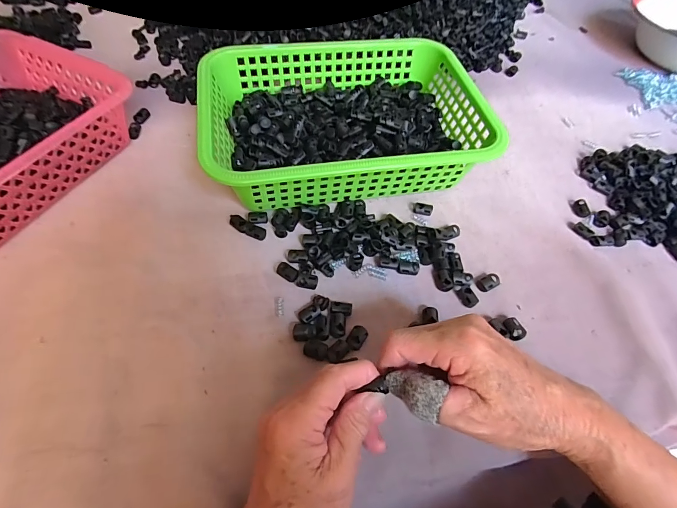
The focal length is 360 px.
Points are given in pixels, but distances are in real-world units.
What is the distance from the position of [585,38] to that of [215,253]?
78.7 cm

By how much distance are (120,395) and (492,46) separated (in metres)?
0.708

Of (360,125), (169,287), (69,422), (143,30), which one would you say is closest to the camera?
(69,422)

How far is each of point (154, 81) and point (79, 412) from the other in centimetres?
43.5

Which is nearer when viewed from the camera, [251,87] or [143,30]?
[251,87]

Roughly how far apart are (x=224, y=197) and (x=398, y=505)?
0.331m

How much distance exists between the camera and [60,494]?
0.240 meters

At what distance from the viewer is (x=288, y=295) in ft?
1.096

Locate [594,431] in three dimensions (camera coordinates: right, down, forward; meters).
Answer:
(0.144, 0.100, 0.205)

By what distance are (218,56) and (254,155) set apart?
128 mm

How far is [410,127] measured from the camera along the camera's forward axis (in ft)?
1.373

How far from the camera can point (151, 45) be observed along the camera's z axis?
1.840 ft

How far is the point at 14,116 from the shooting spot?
0.378m

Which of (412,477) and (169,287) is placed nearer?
(412,477)

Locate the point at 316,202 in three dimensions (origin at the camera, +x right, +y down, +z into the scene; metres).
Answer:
(-0.023, -0.053, 0.379)

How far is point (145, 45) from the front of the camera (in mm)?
559

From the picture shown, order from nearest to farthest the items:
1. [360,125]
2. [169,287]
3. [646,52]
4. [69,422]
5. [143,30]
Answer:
[69,422], [169,287], [360,125], [143,30], [646,52]

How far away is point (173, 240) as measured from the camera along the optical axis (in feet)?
1.210

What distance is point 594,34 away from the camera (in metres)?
0.710

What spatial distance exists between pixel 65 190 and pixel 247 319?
24.7cm

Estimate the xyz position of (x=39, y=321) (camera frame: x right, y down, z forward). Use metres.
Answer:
(-0.245, 0.055, 0.298)

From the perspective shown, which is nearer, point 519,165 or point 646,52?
point 519,165

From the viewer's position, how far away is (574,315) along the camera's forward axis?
0.343 m
